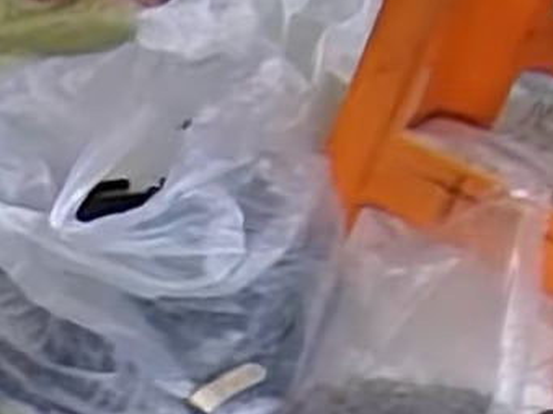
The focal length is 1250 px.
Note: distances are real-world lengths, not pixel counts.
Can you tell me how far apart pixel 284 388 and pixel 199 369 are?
7.7 cm

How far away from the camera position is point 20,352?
0.92 m

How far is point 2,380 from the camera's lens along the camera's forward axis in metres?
0.91

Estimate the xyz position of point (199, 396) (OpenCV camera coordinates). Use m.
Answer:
(-0.057, 0.142, 0.929)

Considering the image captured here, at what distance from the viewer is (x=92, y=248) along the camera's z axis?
854 mm

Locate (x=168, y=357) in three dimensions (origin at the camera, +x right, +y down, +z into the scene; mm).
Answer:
(-79, 111, 913)

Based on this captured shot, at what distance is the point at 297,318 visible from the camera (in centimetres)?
96.0

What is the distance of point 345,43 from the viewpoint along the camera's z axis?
1.43 m

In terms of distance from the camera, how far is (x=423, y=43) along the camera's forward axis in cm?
109.8

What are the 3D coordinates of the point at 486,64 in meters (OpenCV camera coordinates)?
(0.229, -0.155, 1.412)

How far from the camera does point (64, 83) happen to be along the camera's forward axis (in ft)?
3.13

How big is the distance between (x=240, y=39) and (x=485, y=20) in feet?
0.86

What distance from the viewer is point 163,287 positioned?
0.88 metres

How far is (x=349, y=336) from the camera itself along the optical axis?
102.3cm
